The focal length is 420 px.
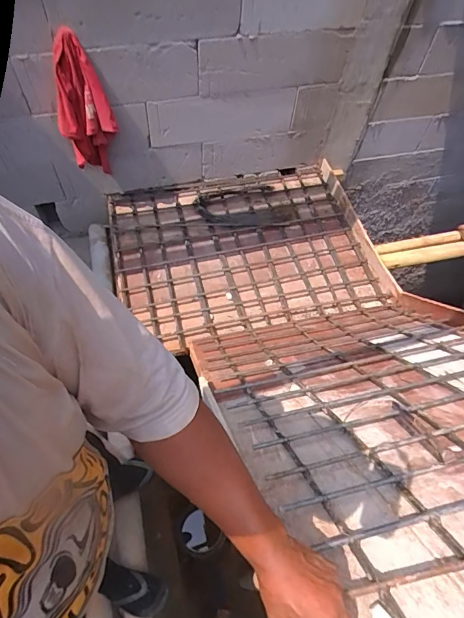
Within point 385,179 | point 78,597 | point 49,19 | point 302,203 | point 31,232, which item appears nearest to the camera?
point 31,232

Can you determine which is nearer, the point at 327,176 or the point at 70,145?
the point at 70,145

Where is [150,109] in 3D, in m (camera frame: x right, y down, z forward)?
(-0.331, -0.813, 1.698)

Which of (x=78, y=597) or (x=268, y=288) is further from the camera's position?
(x=268, y=288)

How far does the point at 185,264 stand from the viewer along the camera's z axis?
1.794 metres

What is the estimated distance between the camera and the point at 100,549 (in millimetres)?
415

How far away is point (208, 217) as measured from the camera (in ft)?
6.528

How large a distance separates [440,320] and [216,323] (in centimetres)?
79.5

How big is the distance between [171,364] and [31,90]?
154.1 cm

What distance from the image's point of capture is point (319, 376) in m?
1.127

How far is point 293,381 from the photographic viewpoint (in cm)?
108.7

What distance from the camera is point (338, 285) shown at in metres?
1.777

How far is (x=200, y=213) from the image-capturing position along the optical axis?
6.515 feet

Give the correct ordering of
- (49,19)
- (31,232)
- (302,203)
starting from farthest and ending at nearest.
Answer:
(302,203), (49,19), (31,232)

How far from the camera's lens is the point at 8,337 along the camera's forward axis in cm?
23.8

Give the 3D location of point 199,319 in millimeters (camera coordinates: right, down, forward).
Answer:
(-128, 40, 1642)

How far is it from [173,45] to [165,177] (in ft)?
1.855

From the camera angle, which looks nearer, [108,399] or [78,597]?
[108,399]

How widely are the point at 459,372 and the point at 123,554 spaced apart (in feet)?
3.554

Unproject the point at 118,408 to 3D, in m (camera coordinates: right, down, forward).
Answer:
(-0.097, 0.085, 0.357)

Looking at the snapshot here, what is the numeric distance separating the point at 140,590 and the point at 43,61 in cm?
171.0

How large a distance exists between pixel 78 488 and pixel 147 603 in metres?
1.156

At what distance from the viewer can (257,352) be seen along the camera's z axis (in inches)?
53.42
